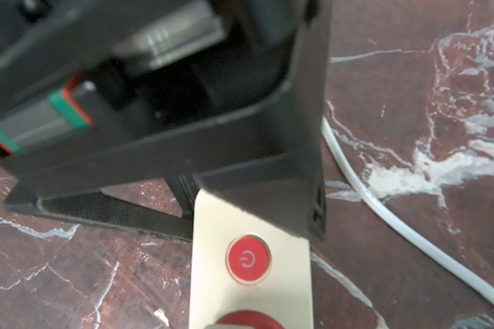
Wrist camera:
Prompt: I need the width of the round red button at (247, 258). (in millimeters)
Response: about 16 mm

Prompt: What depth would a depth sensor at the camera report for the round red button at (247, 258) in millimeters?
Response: about 114 mm

